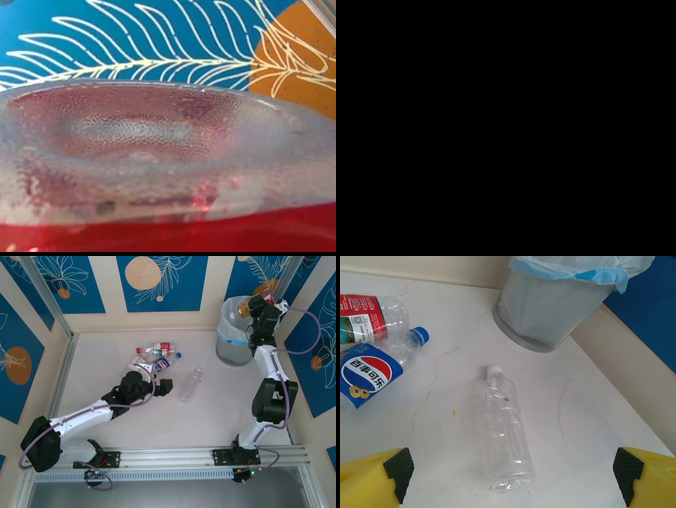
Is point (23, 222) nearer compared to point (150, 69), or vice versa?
point (23, 222)

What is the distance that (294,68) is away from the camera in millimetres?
326

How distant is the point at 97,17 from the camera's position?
289mm

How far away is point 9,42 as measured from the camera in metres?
0.279

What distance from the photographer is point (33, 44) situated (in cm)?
28.3

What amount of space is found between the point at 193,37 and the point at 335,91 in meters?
0.127

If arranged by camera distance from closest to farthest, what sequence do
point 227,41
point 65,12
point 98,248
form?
point 98,248
point 65,12
point 227,41

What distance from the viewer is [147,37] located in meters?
0.298

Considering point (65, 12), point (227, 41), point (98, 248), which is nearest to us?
point (98, 248)

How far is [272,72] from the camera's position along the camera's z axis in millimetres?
322

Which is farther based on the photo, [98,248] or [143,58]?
[143,58]

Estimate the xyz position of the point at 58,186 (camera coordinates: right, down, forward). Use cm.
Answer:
(-1.5, 0.8, 5.5)

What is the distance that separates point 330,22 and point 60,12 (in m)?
0.201

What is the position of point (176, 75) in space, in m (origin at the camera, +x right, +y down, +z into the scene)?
(0.006, -0.038, 0.307)

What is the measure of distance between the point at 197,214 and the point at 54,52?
256 millimetres

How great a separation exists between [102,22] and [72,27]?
0.022 metres

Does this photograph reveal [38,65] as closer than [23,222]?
No

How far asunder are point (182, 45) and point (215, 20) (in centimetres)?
3.0

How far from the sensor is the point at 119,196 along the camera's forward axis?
5.4 centimetres

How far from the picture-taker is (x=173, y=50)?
0.303 metres

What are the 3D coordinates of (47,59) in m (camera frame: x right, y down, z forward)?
(-0.086, -0.047, 0.286)

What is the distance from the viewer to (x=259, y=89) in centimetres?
32.3
